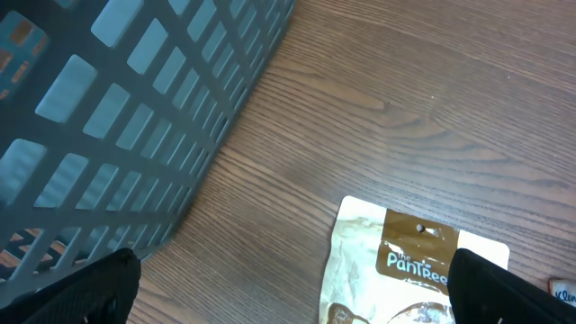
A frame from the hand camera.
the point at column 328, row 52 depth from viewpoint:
33.4 centimeters
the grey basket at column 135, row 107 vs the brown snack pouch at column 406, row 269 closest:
the grey basket
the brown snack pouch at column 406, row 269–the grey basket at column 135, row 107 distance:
24.3 centimeters
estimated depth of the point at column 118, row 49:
12.6 centimeters
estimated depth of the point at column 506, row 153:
28.9 centimeters
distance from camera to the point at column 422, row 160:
29.7 centimeters
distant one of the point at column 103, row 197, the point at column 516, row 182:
the point at column 516, row 182
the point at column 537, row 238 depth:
27.0 centimeters
